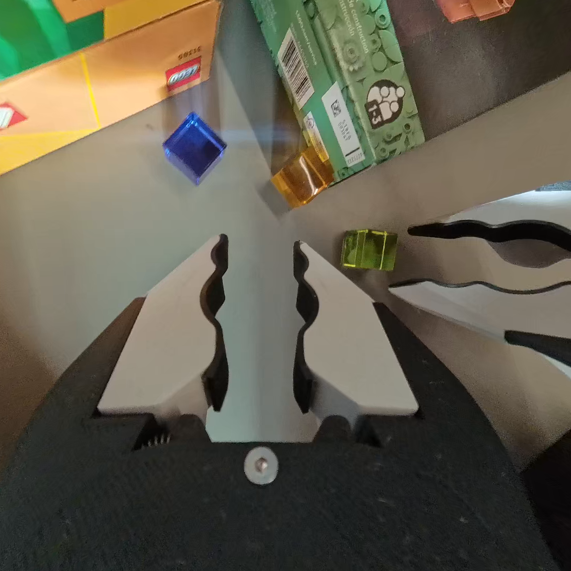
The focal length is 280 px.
Q1. How far away does the spot at (148, 355) sit from the point where this was shot?
[A] 7.3 cm [B] 15.7 cm [C] 3.4 cm
A1. A

Q2. Find the distance between the spot at (120, 80) and the camera.
[A] 7.3 cm [B] 4.5 cm [C] 11.9 cm
A2. C

Q3. How far does the camera sit from the spot at (169, 340)?
[A] 4.3 cm [B] 7.8 cm [C] 25.6 cm [D] 14.2 cm
A3. B

Q4. Let me know the depth of the spot at (57, 118).
[A] 6.9 cm [B] 20.5 cm [C] 35.3 cm [D] 11.9 cm
A4. D

Q5. Of the spot at (541, 285) and the spot at (132, 231), which has the smaller depth?
[A] the spot at (132, 231) [B] the spot at (541, 285)
A5. A

Q6. The spot at (132, 231) and the spot at (57, 118): distance?
[A] 6.2 cm [B] 4.0 cm [C] 2.6 cm
A6. A

Q7. The spot at (225, 282) is how far from the camera?
[A] 39.8 cm [B] 8.4 cm [C] 3.8 cm [D] 18.2 cm
A7. D

Q8. Measure the spot at (169, 340) to the spot at (225, 282), straight line.
[A] 7.4 cm [B] 15.3 cm [C] 5.1 cm [D] 10.6 cm
A8. D

